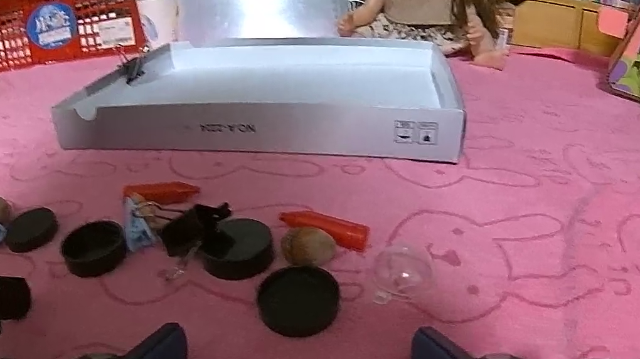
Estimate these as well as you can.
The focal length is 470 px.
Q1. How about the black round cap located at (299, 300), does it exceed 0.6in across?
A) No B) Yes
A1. B) Yes

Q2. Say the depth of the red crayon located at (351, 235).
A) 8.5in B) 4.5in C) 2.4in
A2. A) 8.5in

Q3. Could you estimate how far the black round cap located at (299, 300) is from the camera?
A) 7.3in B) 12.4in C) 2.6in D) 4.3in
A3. A) 7.3in

